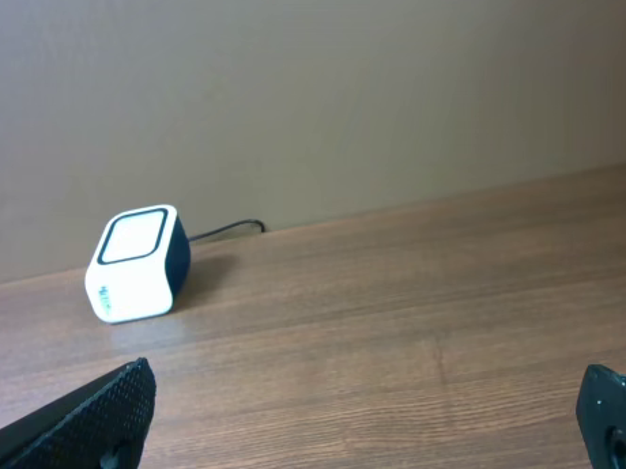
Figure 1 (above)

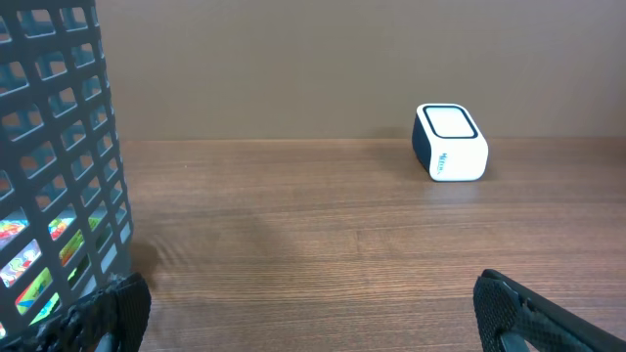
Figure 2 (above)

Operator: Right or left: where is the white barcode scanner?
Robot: Right.
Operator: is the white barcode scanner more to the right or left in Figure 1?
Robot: Left.
